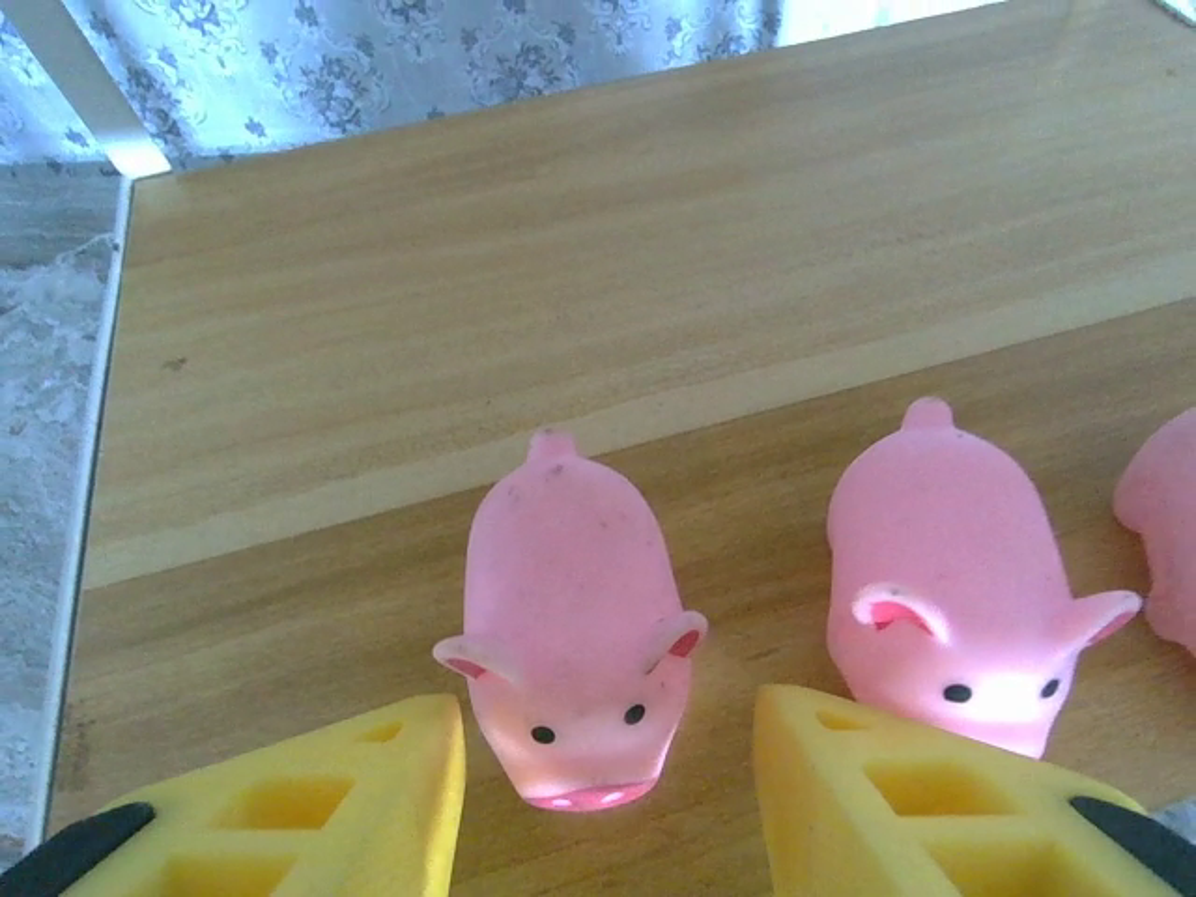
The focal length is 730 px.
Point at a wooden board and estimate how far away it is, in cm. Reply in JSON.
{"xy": [213, 658], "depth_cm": 11.7}
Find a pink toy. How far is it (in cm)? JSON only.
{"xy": [580, 640], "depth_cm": 8.5}
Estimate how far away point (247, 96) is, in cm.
44.0
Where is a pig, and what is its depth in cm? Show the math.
Pixel: (1155, 486)
Opposite edges: (1154, 432), (1154, 632)
Apparent size = 632 − 432 = 200 px
Actual size ≈ 3.0 cm
Depth = focal length × actual size ÷ apparent size = 730 × 3.0 ÷ 200 = 10.9 cm
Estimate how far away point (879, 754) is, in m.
0.072
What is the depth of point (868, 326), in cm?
14.9
